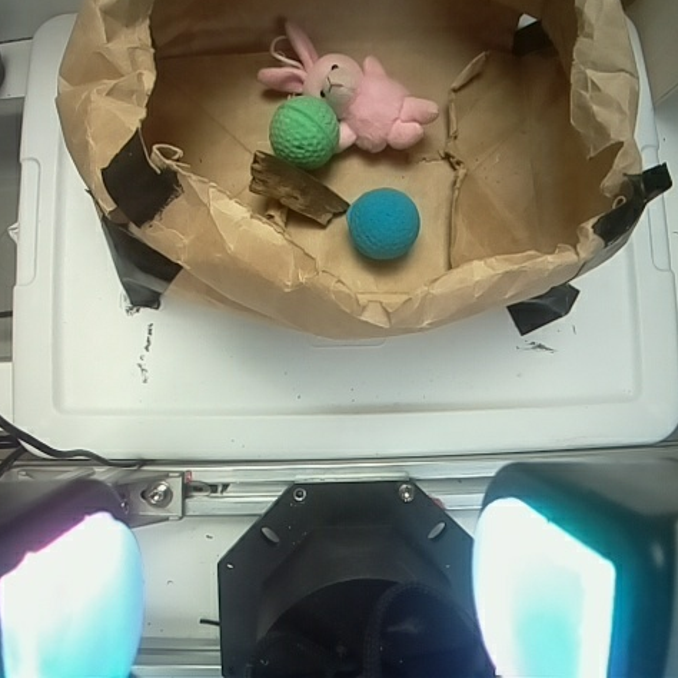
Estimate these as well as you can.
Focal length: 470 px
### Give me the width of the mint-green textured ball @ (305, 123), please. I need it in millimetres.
Close to 36 mm.

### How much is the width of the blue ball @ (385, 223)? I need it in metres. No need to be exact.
Close to 0.04 m.

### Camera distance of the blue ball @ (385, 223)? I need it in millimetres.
Roughly 250 mm from the viewpoint.

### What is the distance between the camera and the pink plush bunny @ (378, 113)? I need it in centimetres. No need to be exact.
26 cm or so.

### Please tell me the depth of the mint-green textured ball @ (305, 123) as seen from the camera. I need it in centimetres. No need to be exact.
It's roughly 25 cm from the lens.

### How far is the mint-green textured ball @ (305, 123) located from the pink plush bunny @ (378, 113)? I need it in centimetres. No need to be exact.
That's roughly 5 cm.

